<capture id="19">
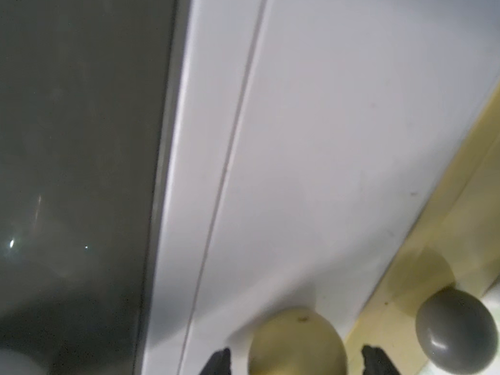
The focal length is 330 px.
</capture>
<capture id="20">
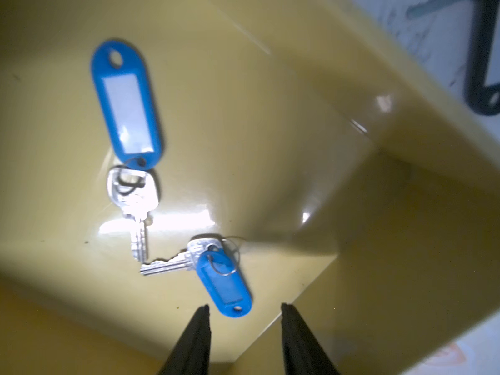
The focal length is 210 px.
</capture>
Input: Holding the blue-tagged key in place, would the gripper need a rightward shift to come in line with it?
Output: No.
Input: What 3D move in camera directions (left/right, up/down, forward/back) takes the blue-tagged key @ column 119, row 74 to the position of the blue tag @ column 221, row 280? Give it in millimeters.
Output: 39 millimetres right, then 92 millimetres down, then 37 millimetres forward.
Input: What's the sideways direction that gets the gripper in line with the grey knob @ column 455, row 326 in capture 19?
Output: Right.
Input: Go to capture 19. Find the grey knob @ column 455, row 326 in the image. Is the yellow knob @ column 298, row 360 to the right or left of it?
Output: Left.
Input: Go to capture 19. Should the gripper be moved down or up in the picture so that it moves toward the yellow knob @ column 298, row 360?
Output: Up.
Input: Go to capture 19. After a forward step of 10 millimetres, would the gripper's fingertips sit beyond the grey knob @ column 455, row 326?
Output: No.
